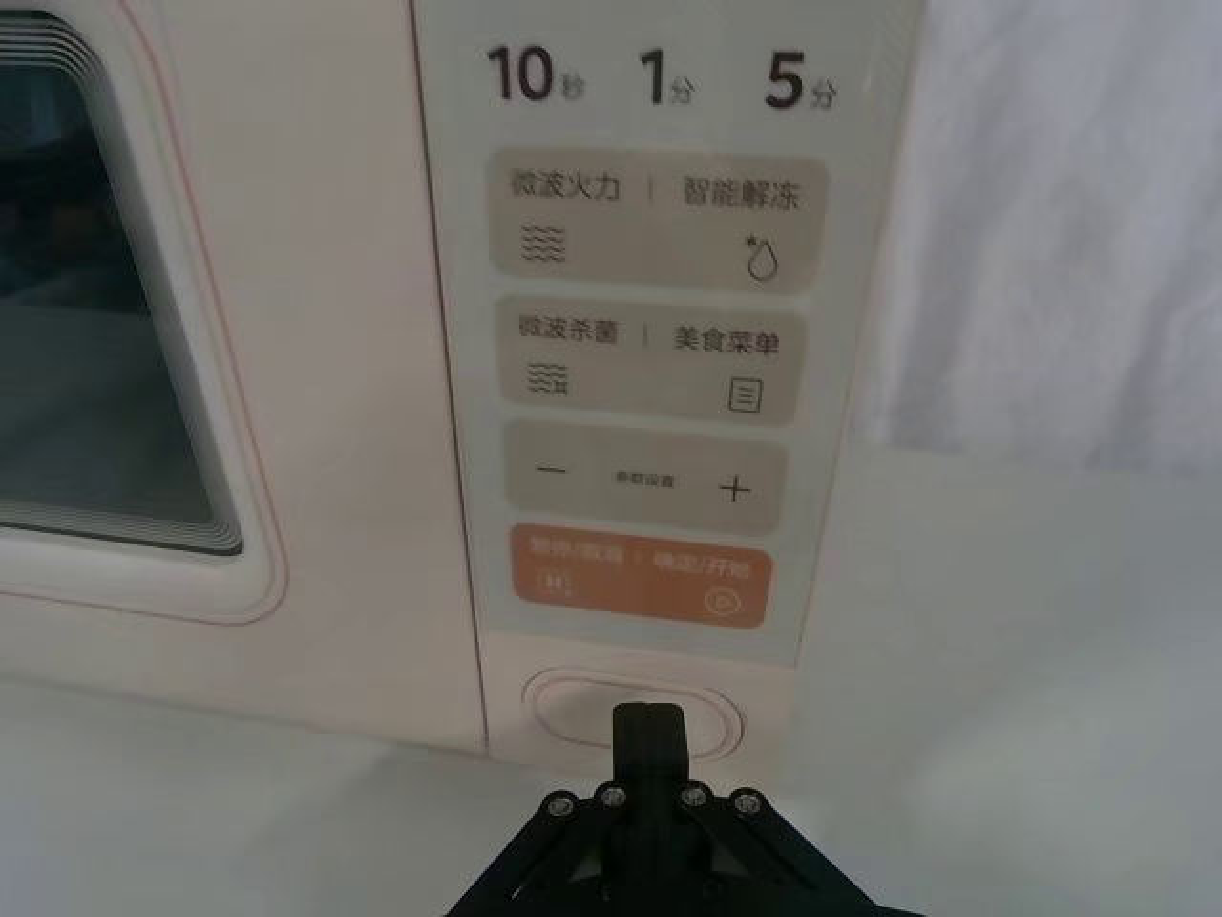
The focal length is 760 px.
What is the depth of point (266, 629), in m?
0.20
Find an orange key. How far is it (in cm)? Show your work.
Location: (640, 579)
Opposite edges: (513, 561), (769, 591)
Apparent size = √((769 - 513)² + (591 - 561)²) = 258 px
True size ≈ 5.8 cm
Depth = focal length × true size / apparent size = 760 × 5.8 / 258 = 17.1 cm
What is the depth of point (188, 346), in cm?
16.3
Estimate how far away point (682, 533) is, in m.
0.16
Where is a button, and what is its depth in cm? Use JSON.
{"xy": [575, 705], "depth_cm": 19.6}
